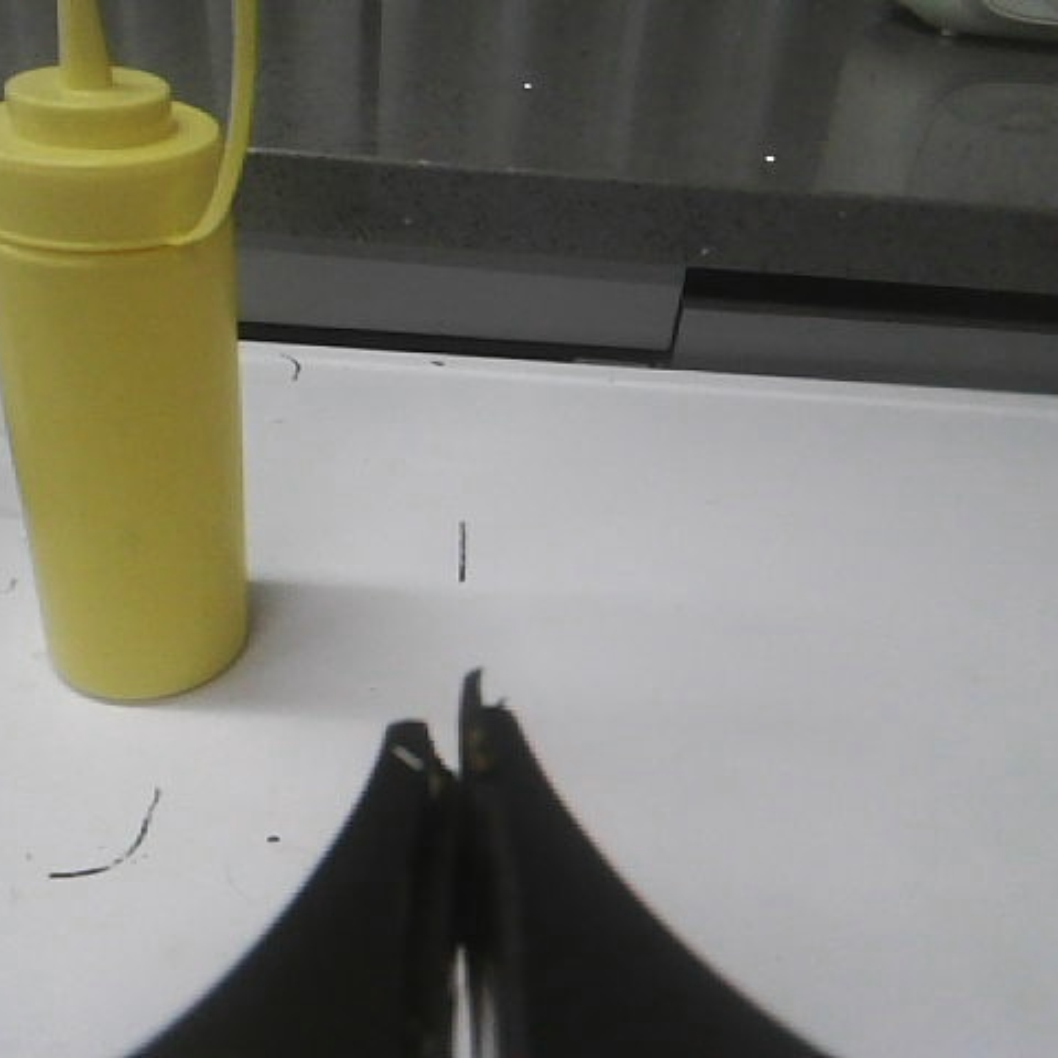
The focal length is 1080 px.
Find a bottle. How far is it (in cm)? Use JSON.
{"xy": [117, 386], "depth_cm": 26.6}
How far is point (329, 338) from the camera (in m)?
0.548
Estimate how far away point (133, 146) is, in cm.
24.8
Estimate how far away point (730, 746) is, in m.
0.330
